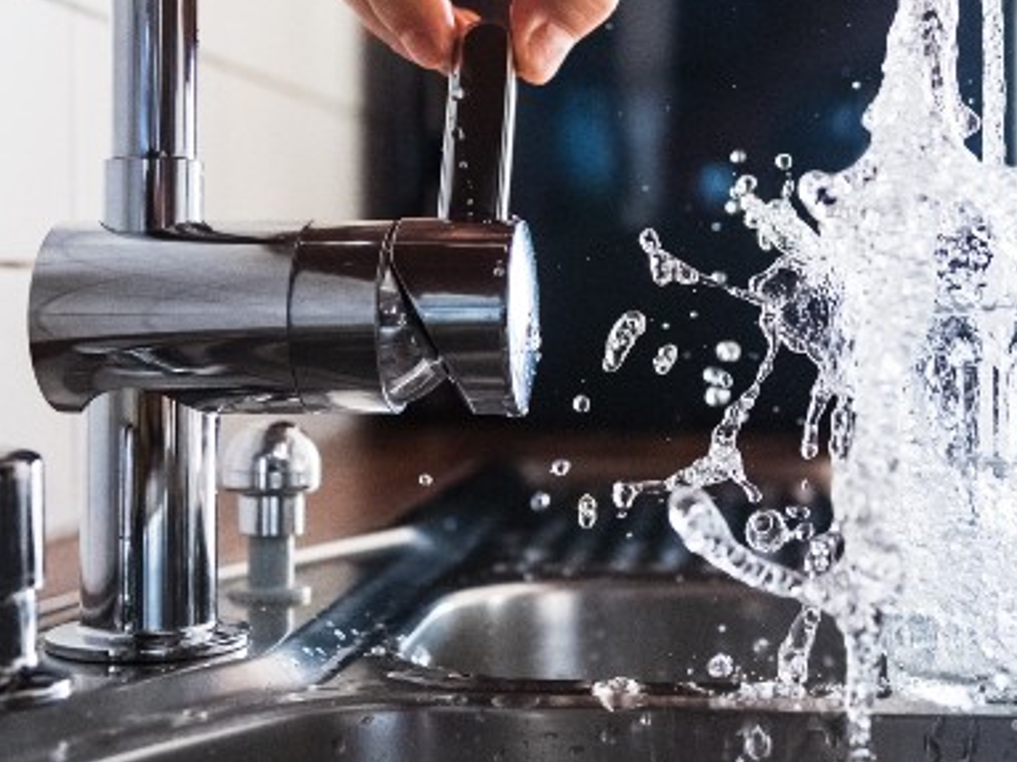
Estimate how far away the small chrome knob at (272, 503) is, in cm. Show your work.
Edge pixels: (272, 420), (272, 605)
Actual size ≈ 7.0 cm
Apparent size = 605 - 420 = 185 px
Focal length ≈ 1910 px
Distance = focal length · actual size / apparent size = 1910 · 7.0 / 185 = 72.3 cm
